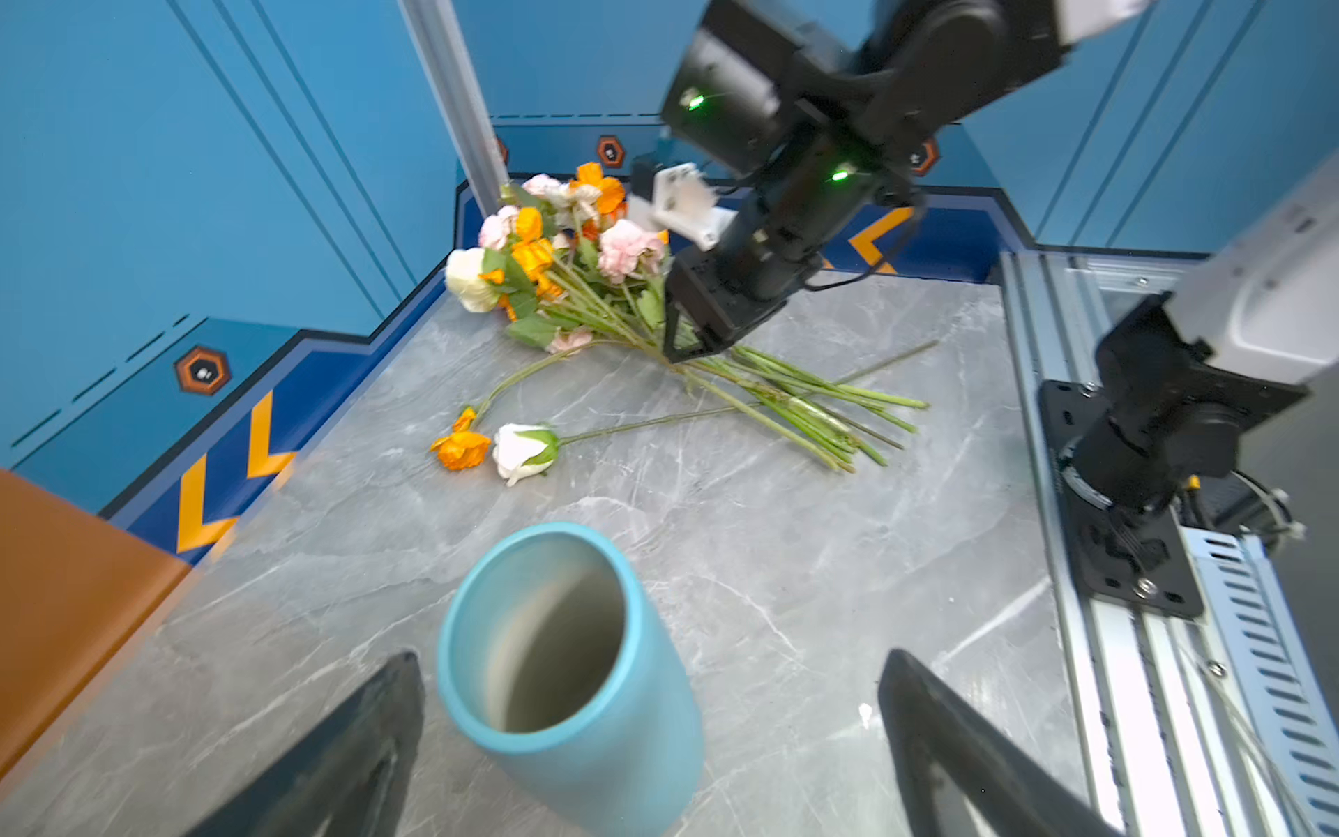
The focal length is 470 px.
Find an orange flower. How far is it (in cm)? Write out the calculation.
Pixel: (462, 448)
Endpoints: (440, 460), (488, 438)
Apparent span = sqrt((488 - 440)^2 + (460 - 438)^2) = 53 px
True span: about 5.3 cm
Depth = focal length * true span / apparent span = 470 * 5.3 / 53 = 47.0 cm
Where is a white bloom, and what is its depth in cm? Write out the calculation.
Pixel: (523, 443)
Endpoints: (495, 461), (554, 433)
Apparent span = sqrt((554 - 495)^2 + (461 - 433)^2) = 65 px
True span: about 5.8 cm
Depth = focal length * true span / apparent span = 470 * 5.8 / 65 = 41.9 cm
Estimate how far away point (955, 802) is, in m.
0.079
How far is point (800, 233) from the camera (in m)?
0.275
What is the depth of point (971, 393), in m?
0.461
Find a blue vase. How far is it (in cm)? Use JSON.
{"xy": [579, 727], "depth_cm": 13.9}
